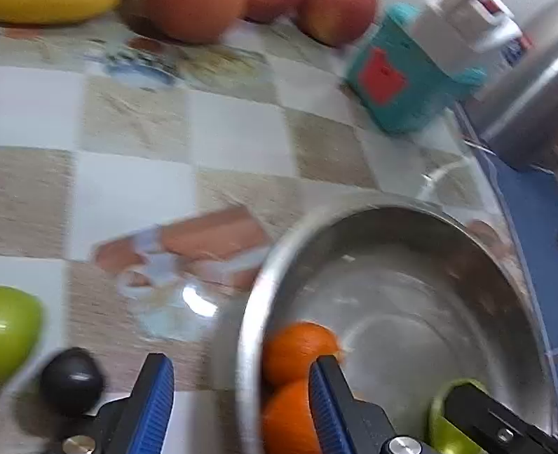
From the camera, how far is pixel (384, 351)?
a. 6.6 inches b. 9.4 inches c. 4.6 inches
b. 9.4 inches
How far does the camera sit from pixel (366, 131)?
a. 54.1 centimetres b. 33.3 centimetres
b. 33.3 centimetres
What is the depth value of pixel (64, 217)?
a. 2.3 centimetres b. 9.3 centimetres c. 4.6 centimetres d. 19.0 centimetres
d. 19.0 centimetres
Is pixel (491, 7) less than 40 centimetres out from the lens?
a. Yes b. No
a. Yes
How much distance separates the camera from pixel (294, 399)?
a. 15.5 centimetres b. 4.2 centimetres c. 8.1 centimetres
a. 15.5 centimetres
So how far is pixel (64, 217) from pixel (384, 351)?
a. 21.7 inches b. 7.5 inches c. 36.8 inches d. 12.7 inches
b. 7.5 inches
